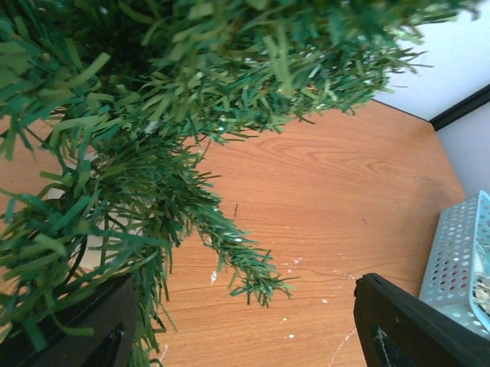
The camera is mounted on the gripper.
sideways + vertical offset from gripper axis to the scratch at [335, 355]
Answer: right 104 millimeters, then down 250 millimeters
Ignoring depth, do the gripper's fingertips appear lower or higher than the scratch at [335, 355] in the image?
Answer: higher
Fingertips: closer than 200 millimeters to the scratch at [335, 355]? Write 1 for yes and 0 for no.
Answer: 0
